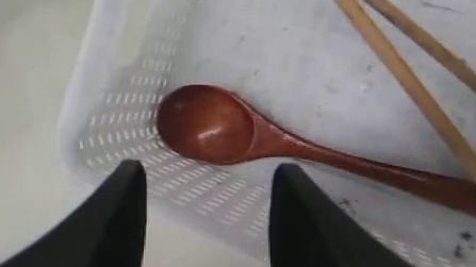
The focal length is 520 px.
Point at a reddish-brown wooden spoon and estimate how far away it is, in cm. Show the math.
Position in the image: (217, 122)
Endpoints: (156, 112), (472, 182)
Apparent size = √((472 - 156)² + (182 - 112)²) = 324 px
True size ≈ 15.4 cm
Distance from the camera = focal length · true size / apparent size = 520 · 15.4 / 324 = 24.7 cm
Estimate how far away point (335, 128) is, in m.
0.26
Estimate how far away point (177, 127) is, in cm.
27.1
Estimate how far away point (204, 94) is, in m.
0.27
